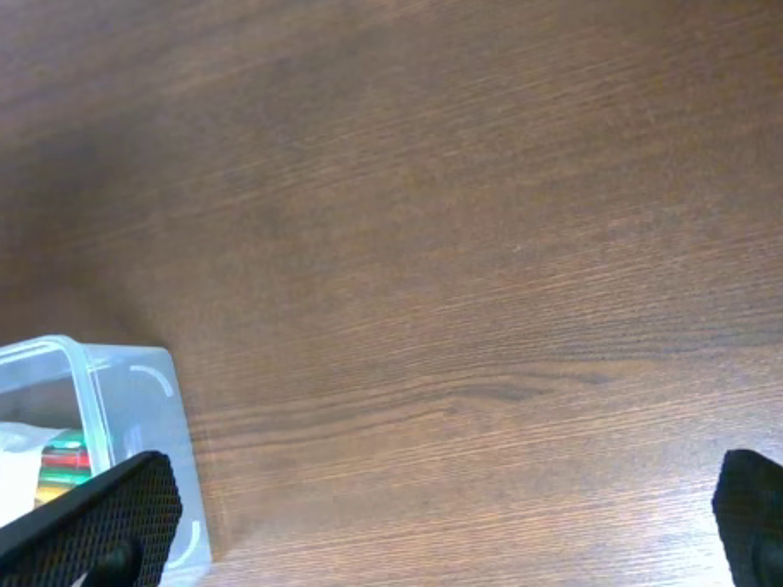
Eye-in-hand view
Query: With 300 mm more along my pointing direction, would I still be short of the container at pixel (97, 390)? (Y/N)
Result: N
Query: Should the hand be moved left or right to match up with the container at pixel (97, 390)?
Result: left
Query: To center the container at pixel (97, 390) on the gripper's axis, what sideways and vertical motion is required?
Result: left 192 mm, down 116 mm
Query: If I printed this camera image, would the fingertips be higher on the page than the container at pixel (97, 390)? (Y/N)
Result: N
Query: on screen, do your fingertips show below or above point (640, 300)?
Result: below
